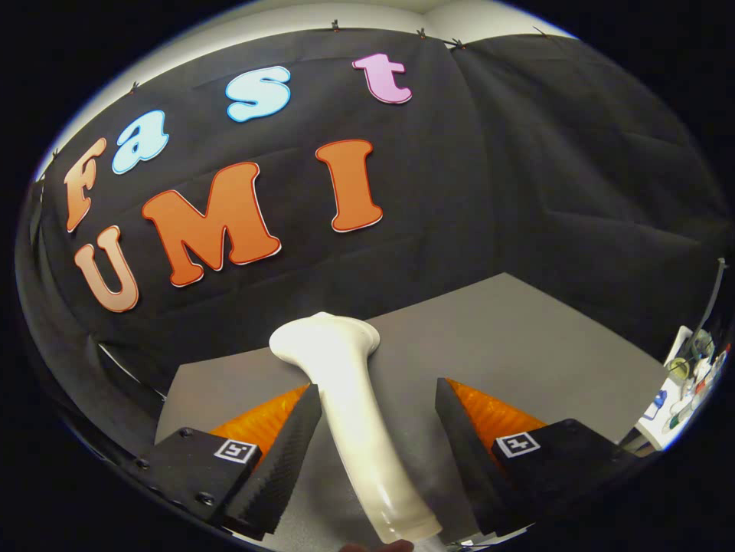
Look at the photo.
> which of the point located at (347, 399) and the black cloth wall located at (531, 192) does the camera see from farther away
the black cloth wall
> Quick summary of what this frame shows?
A fisheye view of a two-jaw gripper over a grey surface with a smooth off-white object between the jaws, facing a black cloth backdrop with colourful letters on it.
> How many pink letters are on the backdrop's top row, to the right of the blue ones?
There is one.
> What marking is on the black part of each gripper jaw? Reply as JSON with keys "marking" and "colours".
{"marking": "square fiducial tag", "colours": ["black", "white"]}
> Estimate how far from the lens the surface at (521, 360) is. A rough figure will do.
22 cm
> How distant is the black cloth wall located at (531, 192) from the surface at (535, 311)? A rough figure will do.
84 cm
